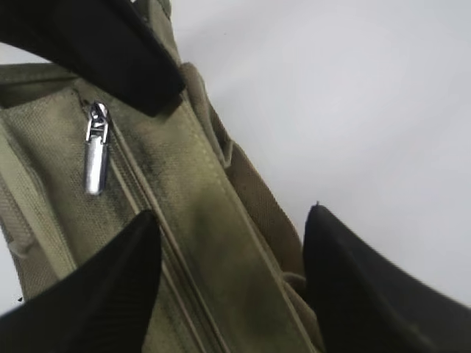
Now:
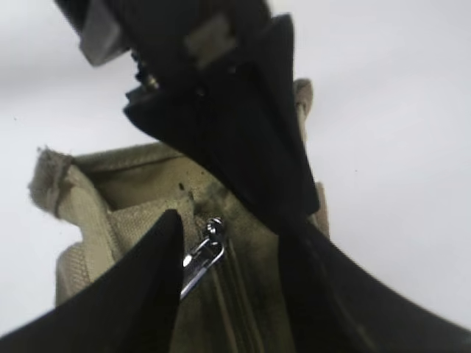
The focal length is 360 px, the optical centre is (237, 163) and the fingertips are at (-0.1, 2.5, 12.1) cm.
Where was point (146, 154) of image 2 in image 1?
[43, 72]
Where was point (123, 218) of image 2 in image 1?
[14, 113]
